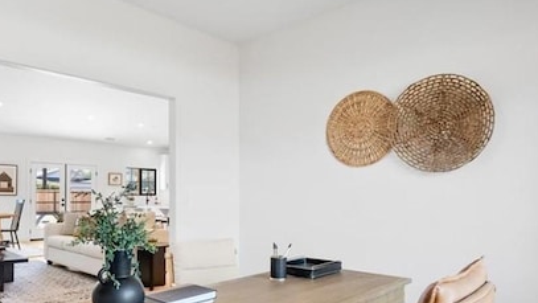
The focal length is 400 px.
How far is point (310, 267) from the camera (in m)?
2.369
